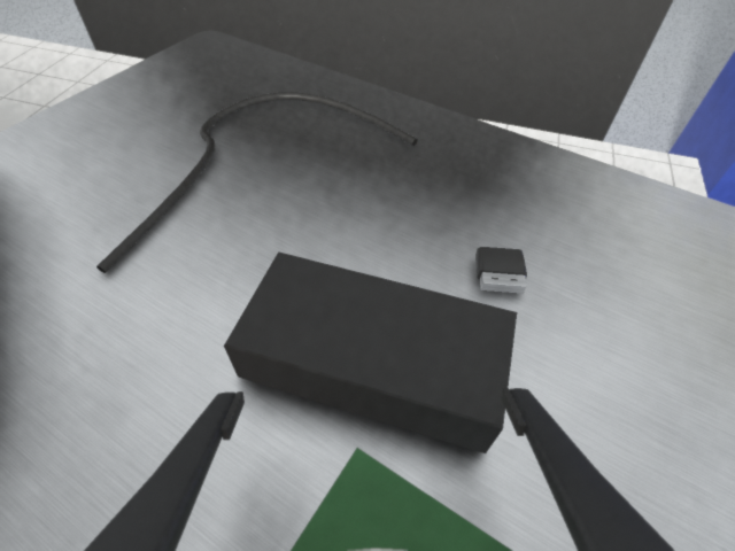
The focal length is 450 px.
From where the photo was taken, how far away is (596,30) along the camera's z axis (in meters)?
0.531

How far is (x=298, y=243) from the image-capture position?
26.7cm

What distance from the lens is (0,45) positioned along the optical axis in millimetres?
413

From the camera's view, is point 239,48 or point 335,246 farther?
point 239,48

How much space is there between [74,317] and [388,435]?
0.170 meters

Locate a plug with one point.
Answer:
(501,270)

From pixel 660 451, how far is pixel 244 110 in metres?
0.342

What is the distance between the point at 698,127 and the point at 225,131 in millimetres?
1674

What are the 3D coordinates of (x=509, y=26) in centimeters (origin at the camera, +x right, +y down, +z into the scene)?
(17.4, -30.6, 55.5)

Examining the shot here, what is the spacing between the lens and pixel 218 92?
14.54 inches

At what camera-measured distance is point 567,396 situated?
210mm

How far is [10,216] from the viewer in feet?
0.905

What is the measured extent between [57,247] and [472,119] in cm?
29.5

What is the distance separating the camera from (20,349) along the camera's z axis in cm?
22.0

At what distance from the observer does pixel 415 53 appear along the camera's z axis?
0.613m

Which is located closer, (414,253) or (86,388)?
(86,388)

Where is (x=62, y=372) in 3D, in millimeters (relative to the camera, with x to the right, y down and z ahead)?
(-143, 46, 212)

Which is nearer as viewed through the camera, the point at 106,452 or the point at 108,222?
the point at 106,452

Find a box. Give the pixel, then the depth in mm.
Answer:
(378, 349), 189 mm
